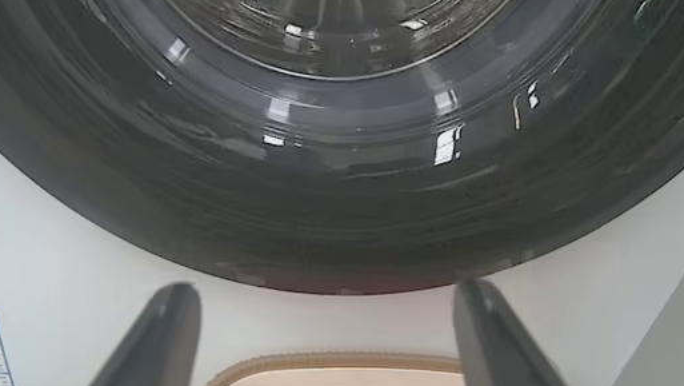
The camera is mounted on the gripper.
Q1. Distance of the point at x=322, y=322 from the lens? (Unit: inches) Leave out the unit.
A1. 20

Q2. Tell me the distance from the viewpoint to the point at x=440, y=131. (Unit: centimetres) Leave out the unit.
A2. 43

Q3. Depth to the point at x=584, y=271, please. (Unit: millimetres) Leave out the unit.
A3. 468

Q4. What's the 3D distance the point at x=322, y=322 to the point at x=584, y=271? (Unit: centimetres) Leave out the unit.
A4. 20

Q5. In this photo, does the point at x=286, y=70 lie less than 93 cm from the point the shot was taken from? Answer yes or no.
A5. Yes.

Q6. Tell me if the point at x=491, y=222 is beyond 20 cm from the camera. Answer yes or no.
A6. Yes.

